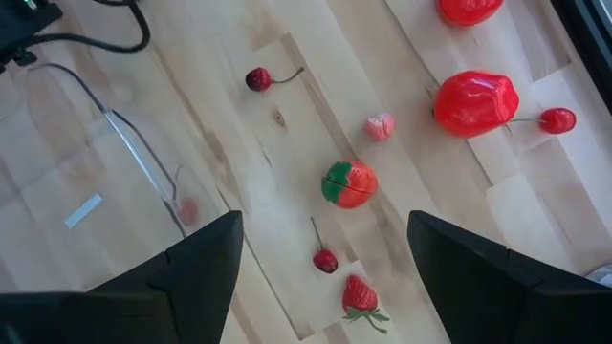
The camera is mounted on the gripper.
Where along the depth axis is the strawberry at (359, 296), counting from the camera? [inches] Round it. 11
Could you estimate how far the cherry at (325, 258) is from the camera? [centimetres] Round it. 28
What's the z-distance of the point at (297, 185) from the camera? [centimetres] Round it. 30
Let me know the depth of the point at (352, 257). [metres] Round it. 0.30
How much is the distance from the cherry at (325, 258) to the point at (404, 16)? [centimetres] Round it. 24
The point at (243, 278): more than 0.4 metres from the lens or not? Nope
